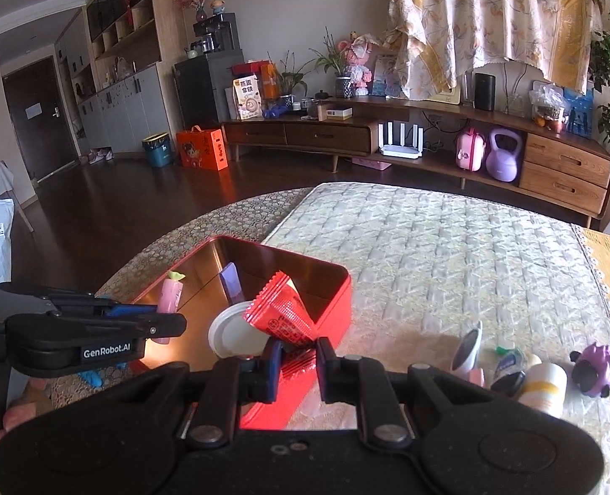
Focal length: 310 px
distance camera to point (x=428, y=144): 172.3 cm
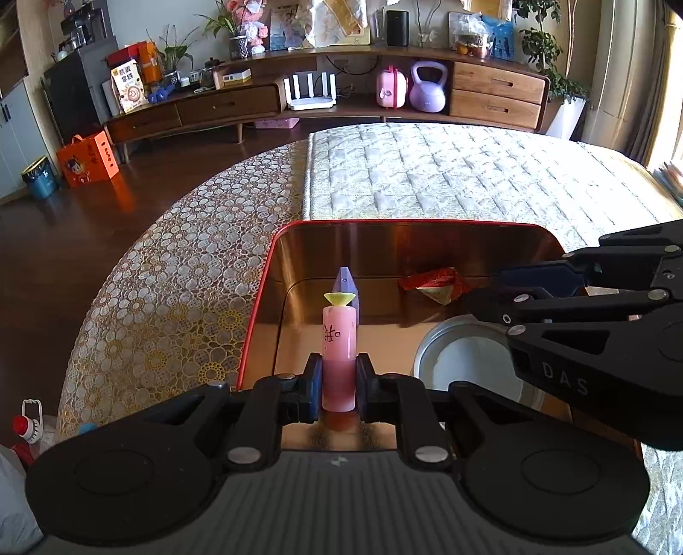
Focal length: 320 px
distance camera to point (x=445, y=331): 17.0 cm
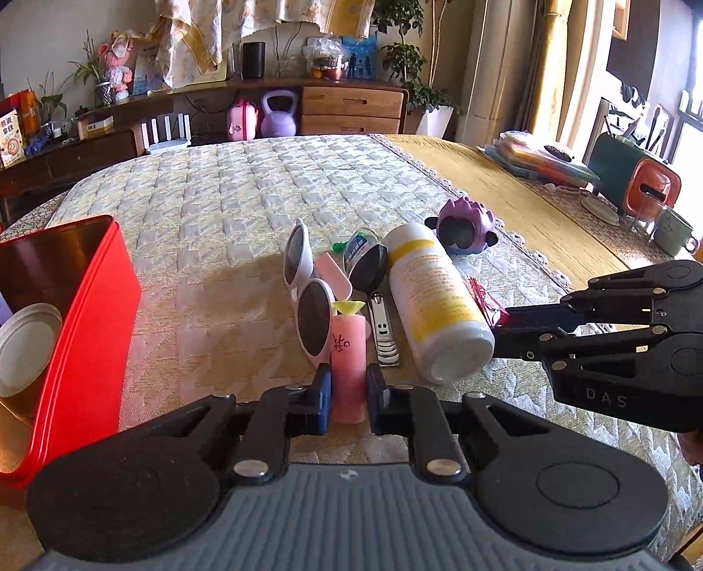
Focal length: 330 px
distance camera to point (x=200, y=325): 19.7 cm
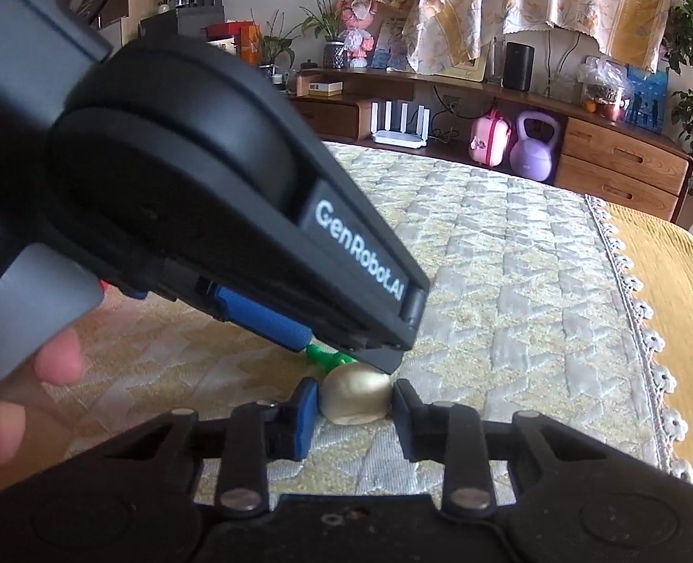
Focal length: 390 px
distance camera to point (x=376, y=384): 13.7 cm
